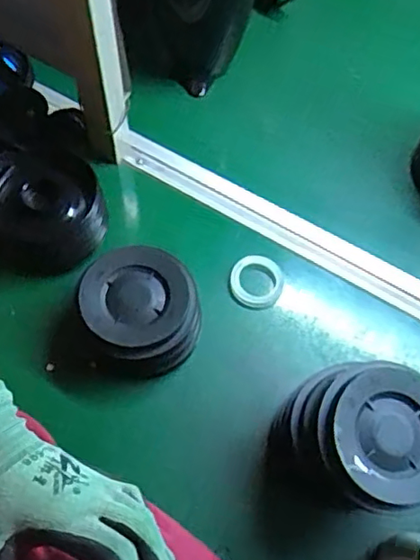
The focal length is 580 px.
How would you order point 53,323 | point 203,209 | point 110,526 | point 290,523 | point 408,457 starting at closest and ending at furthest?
point 110,526, point 408,457, point 290,523, point 53,323, point 203,209

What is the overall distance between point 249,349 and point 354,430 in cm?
17.4

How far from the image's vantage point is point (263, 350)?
0.610 m

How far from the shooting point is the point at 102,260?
58.7 cm

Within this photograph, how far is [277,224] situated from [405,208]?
15.1 centimetres

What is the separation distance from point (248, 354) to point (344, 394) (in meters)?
0.154

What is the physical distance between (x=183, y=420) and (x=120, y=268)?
6.51 inches

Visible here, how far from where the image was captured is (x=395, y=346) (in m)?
0.609

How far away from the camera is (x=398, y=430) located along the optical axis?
470mm

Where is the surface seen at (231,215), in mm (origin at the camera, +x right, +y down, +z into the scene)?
(24, -73, 690)

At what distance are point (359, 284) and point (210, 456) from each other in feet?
0.812

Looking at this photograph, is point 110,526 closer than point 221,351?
Yes

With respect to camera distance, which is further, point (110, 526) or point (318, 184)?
point (318, 184)

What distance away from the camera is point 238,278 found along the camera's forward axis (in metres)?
0.638

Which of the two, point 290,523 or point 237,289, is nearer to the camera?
point 290,523

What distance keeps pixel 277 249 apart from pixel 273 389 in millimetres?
160

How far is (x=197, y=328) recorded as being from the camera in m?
0.594

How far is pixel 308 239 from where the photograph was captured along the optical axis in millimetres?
669

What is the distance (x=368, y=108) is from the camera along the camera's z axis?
788 millimetres

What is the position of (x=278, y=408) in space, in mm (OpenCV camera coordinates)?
(69, 129, 580)

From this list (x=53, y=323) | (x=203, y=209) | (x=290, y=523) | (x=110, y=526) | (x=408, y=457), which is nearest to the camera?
(x=110, y=526)

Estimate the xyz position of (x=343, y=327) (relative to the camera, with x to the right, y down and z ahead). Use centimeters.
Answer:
(13.9, 5.0, 61.9)

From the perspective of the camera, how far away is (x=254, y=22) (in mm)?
861
